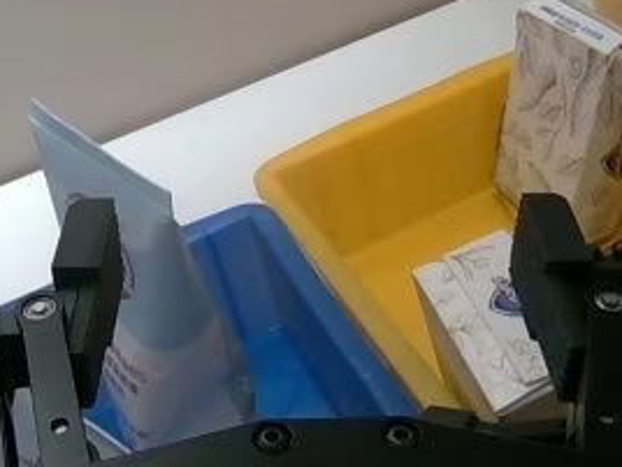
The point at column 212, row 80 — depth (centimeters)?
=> 62.2 centimeters.
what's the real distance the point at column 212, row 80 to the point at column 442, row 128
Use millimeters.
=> 218 millimeters.
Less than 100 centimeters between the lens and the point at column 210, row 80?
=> Yes.
